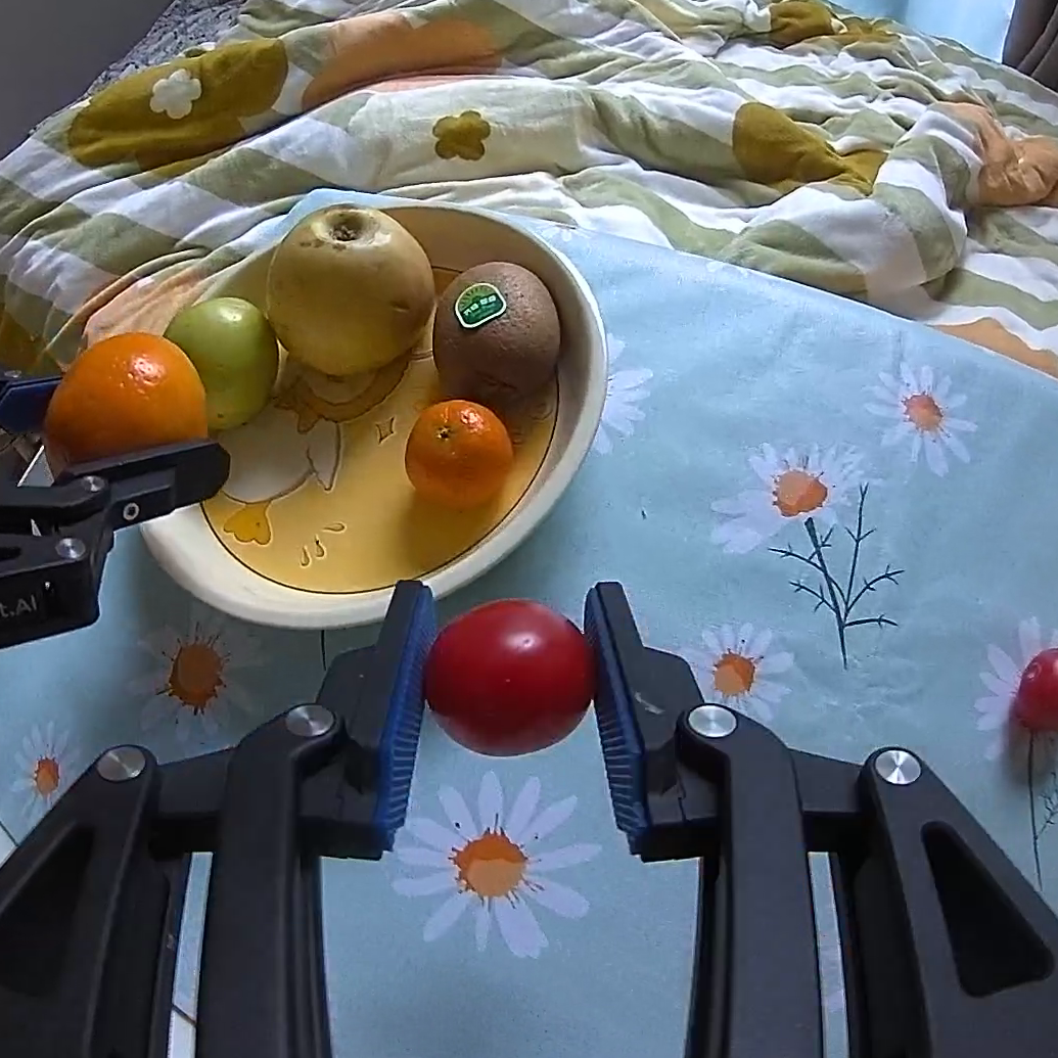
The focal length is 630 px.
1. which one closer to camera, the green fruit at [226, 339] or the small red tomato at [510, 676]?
the small red tomato
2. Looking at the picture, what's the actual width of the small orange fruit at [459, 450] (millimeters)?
36 millimeters
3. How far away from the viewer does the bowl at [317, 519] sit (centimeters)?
23.5 centimeters
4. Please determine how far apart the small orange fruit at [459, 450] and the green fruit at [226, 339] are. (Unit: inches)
4.3 inches
